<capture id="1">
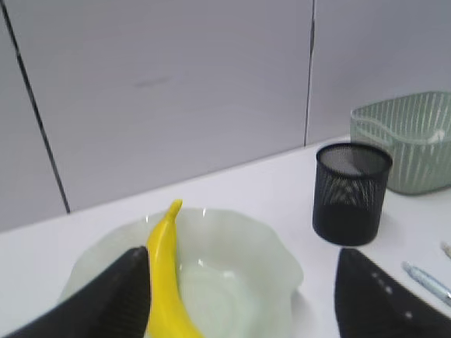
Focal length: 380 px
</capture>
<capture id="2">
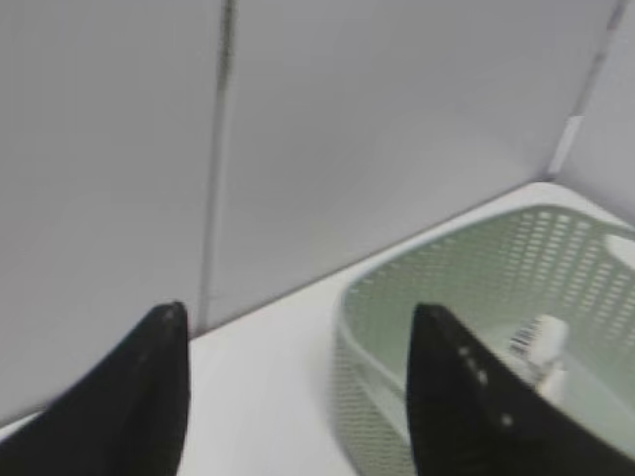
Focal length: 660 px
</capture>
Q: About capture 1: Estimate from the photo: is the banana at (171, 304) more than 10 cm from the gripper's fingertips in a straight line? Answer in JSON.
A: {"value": true}
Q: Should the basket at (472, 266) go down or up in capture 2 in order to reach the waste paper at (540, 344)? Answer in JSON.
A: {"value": "down"}
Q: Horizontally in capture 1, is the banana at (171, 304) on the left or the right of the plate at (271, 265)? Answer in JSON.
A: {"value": "left"}
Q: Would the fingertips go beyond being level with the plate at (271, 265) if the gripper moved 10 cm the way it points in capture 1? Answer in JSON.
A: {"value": false}
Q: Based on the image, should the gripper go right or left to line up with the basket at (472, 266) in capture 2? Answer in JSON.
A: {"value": "right"}
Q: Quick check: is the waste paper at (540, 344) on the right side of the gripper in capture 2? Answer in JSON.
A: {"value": true}
